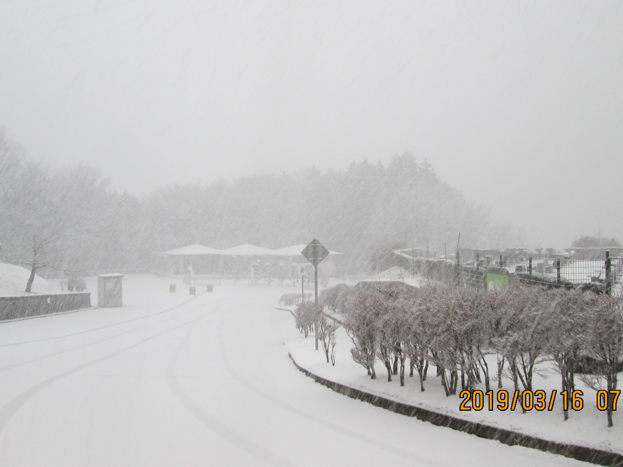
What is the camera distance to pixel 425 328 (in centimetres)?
602

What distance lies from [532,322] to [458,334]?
77 centimetres

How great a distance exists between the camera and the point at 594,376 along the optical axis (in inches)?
202

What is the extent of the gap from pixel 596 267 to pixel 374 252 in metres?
28.7

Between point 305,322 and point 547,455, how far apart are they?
9790mm

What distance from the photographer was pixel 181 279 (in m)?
45.6

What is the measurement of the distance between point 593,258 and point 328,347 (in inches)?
269

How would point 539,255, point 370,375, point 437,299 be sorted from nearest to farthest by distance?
point 437,299 → point 370,375 → point 539,255

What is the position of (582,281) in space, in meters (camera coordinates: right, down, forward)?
(5.35, 0.96, 9.97)

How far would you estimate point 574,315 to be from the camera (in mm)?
5165

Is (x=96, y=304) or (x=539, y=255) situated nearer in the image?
(x=539, y=255)

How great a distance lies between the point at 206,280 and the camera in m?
45.2

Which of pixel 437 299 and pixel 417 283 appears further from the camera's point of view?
pixel 417 283

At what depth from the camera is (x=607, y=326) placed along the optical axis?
473cm

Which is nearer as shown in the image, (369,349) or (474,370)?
(474,370)

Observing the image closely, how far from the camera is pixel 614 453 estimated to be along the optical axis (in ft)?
13.2

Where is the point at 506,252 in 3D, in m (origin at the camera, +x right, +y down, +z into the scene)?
(7.45, 0.72, 19.15)

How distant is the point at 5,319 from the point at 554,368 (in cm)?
1756

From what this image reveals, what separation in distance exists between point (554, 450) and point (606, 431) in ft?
1.63

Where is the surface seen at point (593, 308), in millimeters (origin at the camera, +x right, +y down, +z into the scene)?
(2788, 742, 4996)

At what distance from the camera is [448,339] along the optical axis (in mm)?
5666

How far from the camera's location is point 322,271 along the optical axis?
125ft

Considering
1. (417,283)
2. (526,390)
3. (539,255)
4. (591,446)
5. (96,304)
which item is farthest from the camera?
(96,304)
